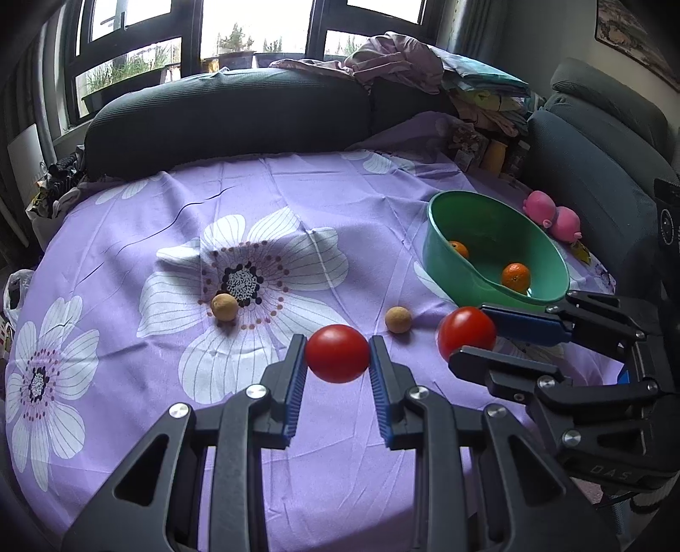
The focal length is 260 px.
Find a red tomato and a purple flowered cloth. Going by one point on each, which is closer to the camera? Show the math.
Red tomato: at (337, 353), depth ~ 10.3 cm
Purple flowered cloth: at (127, 237), depth ~ 28.7 cm
Depths: 10.3 < 28.7
Closer: red tomato
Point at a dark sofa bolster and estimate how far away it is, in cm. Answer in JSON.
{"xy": [229, 114], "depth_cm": 46.3}
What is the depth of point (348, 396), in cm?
19.9
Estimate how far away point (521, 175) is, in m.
0.66
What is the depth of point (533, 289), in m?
0.30
